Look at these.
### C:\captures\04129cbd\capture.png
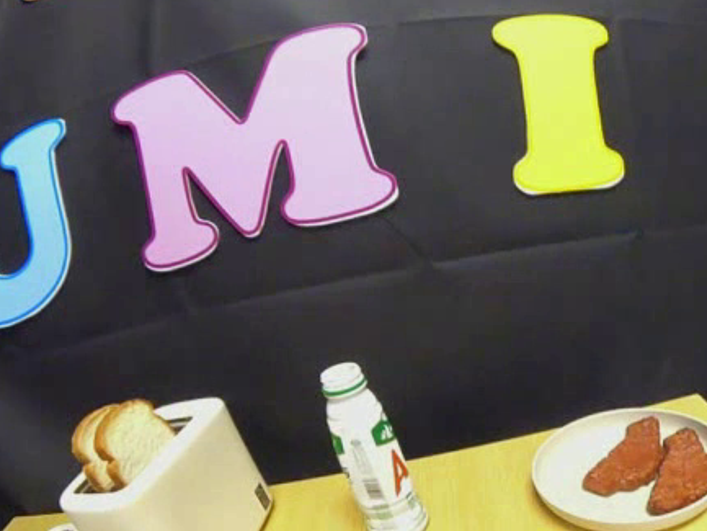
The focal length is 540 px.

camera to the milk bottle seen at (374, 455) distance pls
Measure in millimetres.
around 434 mm
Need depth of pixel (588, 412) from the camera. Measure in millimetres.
around 691 mm
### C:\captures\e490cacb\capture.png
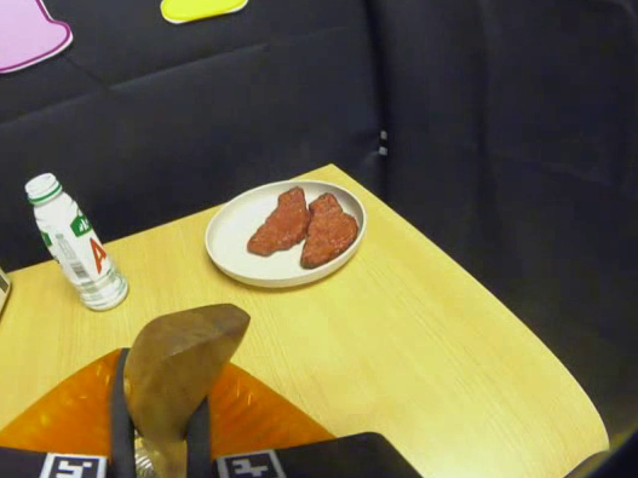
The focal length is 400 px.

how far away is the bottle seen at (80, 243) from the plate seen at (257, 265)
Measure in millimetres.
around 206 mm
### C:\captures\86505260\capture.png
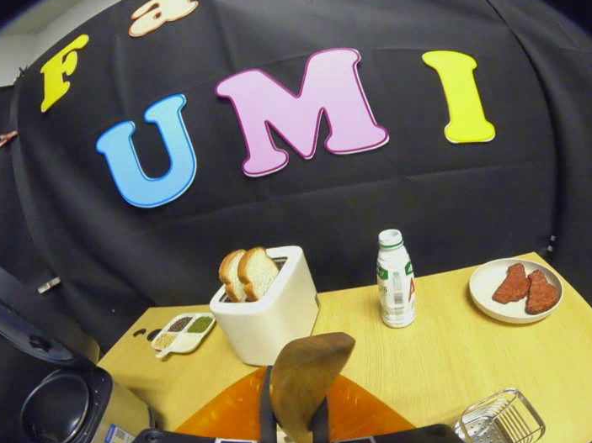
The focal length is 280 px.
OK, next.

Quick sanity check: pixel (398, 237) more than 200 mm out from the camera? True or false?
true
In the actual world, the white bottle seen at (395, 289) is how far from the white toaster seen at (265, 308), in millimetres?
around 212 mm
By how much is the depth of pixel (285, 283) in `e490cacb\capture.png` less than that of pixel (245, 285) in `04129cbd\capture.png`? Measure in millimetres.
282 mm
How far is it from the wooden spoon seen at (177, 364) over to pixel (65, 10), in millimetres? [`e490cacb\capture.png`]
around 621 mm
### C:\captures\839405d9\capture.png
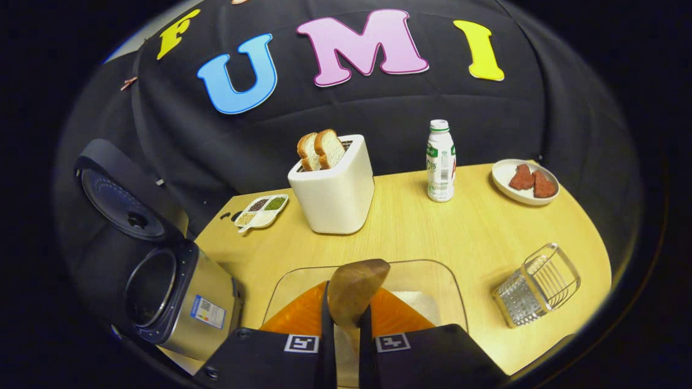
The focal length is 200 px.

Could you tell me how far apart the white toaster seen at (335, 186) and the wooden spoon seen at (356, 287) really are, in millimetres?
around 262 mm
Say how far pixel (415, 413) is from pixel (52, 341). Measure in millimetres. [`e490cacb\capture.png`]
around 408 mm
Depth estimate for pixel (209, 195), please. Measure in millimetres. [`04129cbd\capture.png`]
around 693 mm
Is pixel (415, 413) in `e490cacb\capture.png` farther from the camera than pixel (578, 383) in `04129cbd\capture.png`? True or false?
false
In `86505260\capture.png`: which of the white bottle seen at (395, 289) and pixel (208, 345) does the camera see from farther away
pixel (208, 345)
